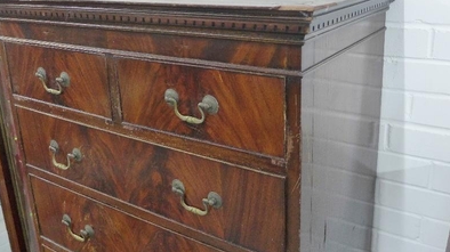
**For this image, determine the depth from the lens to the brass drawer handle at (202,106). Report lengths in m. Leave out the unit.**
0.948

